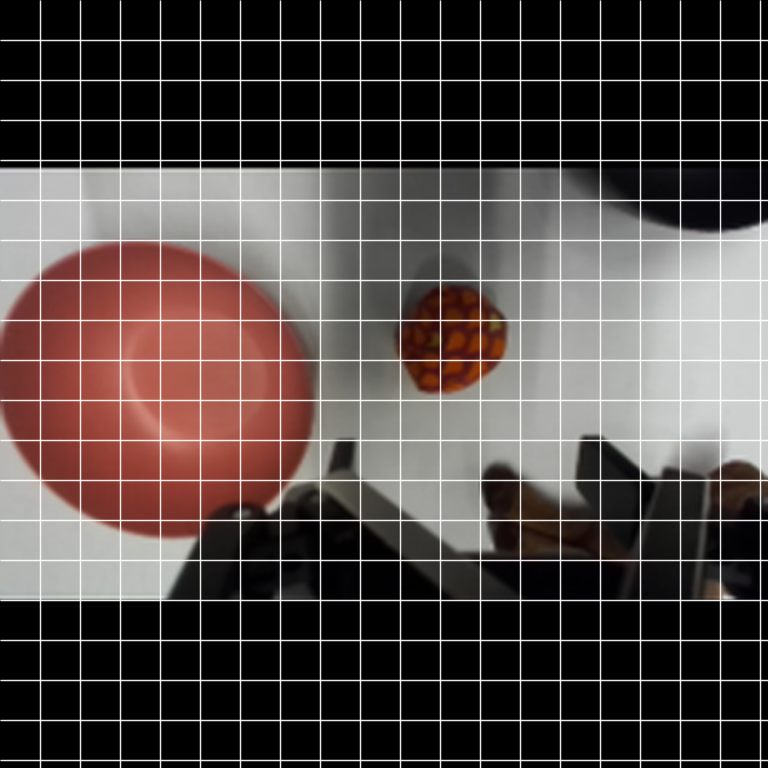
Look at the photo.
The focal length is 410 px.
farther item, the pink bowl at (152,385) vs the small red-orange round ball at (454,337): pink bowl
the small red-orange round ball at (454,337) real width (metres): 0.066
